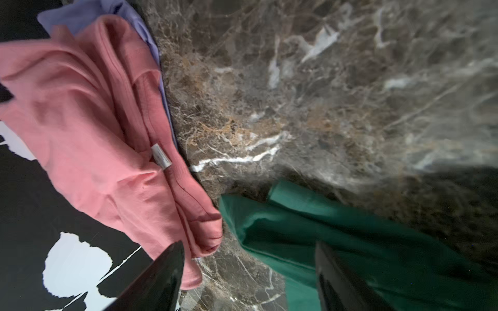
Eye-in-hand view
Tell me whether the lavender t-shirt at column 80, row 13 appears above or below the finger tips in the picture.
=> Above.
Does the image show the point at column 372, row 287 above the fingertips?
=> No.
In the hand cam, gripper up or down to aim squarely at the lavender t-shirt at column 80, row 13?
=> Up.
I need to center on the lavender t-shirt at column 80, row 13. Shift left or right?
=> Left.
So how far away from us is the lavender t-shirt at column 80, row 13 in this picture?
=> Around 166 mm.
